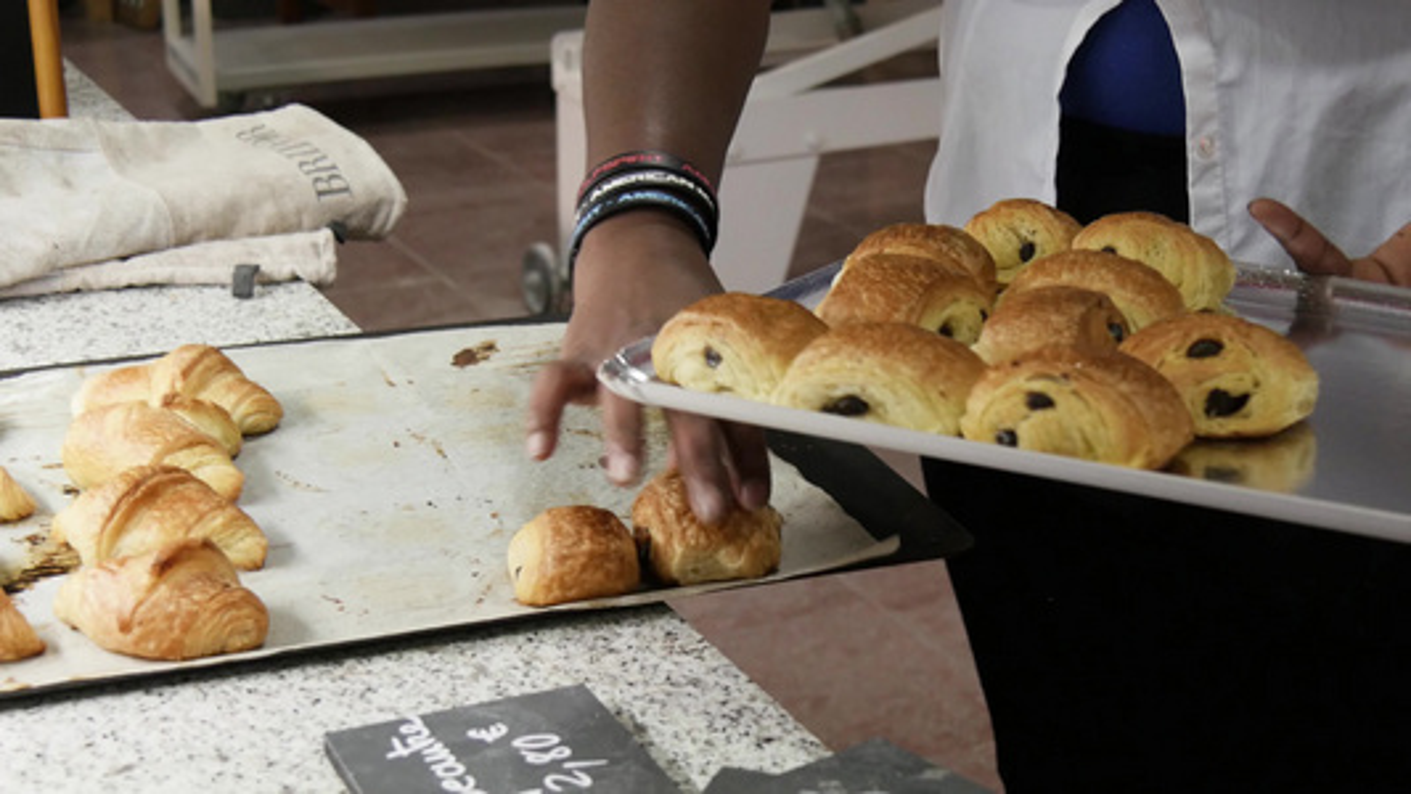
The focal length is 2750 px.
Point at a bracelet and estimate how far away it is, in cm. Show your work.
Location: (636, 202)
Endpoints: (575, 218), (700, 213)
Size in pixels = √((700 − 575)² + (218 − 213)²) = 125 px
Real size ≈ 6.6 cm
Depth = focal length × real size ÷ size in pixels = 2750 × 6.6 ÷ 125 = 145.2 cm
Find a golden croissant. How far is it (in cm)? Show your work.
Location: (157, 517)
Endpoints: (56, 514), (258, 525)
Size in pixels = √((258 − 56)² + (525 − 514)²) = 202 px
Real size ≈ 10.5 cm
Depth = focal length × real size ÷ size in pixels = 2750 × 10.5 ÷ 202 = 142.9 cm
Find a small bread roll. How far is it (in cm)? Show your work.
Location: (1078, 408)
Endpoints: (970, 395), (1189, 419)
Size in pixels = √((1189 − 970)² + (419 − 395)²) = 220 px
Real size ≈ 9.8 cm
Depth = focal length × real size ÷ size in pixels = 2750 × 9.8 ÷ 220 = 122.5 cm
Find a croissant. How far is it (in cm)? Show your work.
Location: (165, 604)
Endpoints: (54, 599), (268, 612)
Size in pixels = √((268 − 54)² + (612 − 599)²) = 214 px
Real size ≈ 10.4 cm
Depth = focal length × real size ÷ size in pixels = 2750 × 10.4 ÷ 214 = 133.6 cm
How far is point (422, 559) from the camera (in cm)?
146.3
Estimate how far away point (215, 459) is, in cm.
154.1
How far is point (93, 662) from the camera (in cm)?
133.5
